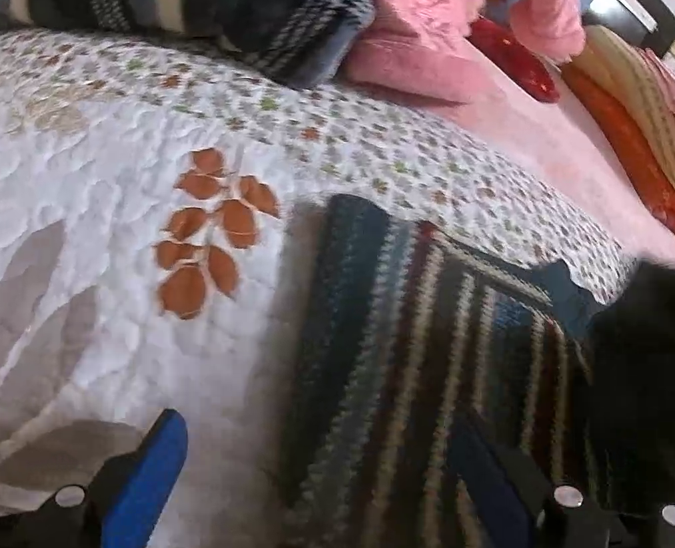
Guess how far the point at <99, 11> is from the lens.

Roughly 216 millimetres

distance camera the point at <5, 396>

Roughly 108 millimetres

How far away does the point at <431, 540> sit from the point where this was shot?

Roughly 135 millimetres

